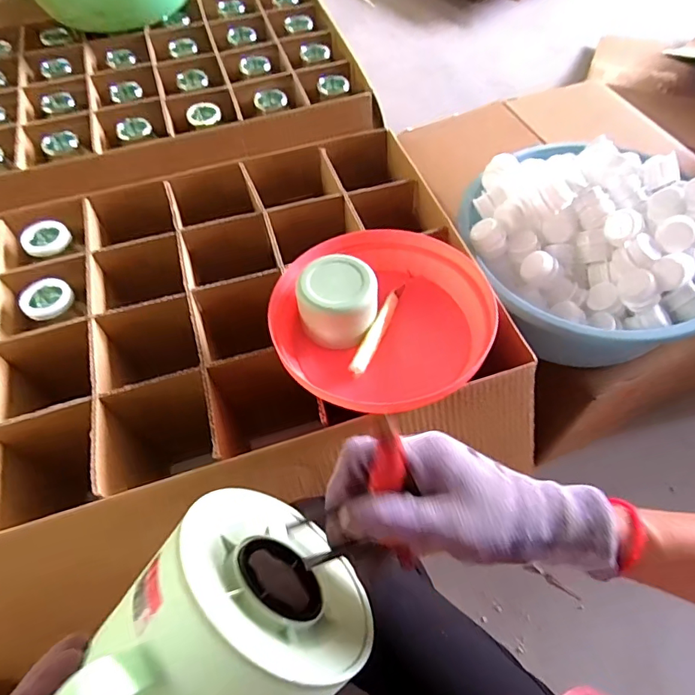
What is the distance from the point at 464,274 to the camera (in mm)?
537

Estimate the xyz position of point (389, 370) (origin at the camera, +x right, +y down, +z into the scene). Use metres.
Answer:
(0.047, 0.028, 0.513)

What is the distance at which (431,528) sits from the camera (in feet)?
0.737

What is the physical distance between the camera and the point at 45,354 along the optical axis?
1.974 ft

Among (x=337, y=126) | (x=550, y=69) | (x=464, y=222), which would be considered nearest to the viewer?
(x=464, y=222)

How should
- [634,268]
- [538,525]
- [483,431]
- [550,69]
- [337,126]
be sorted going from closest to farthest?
[538,525]
[483,431]
[634,268]
[337,126]
[550,69]

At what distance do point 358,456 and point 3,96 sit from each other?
3.360 ft

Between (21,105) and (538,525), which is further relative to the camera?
(21,105)

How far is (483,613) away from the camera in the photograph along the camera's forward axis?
0.751m

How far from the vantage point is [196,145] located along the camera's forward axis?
2.746 feet

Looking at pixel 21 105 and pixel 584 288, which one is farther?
pixel 21 105

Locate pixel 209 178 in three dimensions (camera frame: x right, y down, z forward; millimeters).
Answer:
(-204, -246, 747)

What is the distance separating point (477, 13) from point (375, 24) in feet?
1.358

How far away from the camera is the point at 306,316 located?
51.0 cm

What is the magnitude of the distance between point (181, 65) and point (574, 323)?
0.875m

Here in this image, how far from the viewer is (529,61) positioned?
188.3cm

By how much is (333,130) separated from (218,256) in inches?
13.69

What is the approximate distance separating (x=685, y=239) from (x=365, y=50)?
1819mm

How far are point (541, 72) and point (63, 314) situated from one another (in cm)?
188.5

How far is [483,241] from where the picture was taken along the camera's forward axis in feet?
2.131

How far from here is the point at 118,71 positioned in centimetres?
93.4

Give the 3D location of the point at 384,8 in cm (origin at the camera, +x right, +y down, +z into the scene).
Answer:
(16.9, -143.4, 219.3)
